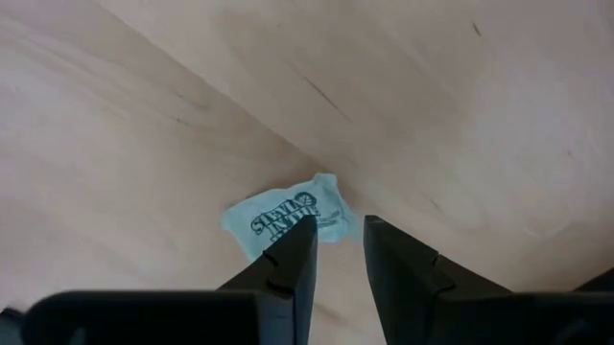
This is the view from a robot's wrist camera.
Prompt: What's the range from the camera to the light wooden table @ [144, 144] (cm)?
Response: It's roughly 11.7 centimeters from the lens.

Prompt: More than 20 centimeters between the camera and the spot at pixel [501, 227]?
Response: No

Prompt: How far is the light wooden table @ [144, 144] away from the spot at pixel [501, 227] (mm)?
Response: 151 millimeters

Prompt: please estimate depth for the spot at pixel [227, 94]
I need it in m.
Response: It's roughly 0.108 meters from the lens.

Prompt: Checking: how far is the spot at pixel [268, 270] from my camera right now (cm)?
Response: Depth: 6.6 centimeters.

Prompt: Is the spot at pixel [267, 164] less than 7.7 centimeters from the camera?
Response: No

